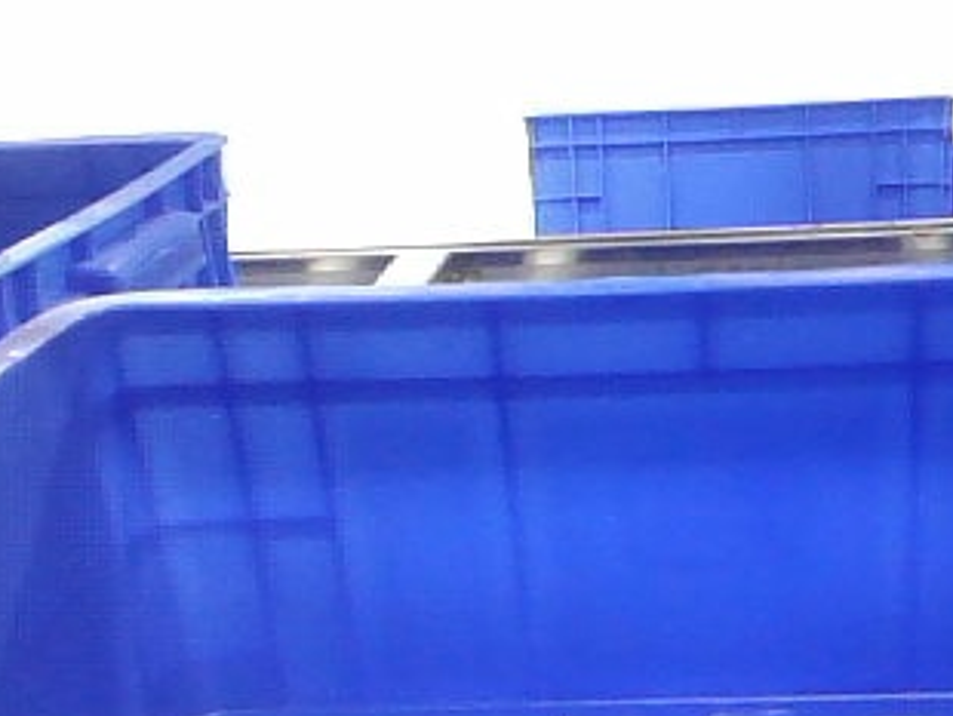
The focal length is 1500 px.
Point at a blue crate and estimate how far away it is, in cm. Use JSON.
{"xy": [776, 164], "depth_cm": 144.3}
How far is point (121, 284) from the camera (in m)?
0.63
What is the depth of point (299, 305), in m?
0.49
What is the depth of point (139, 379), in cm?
50.6
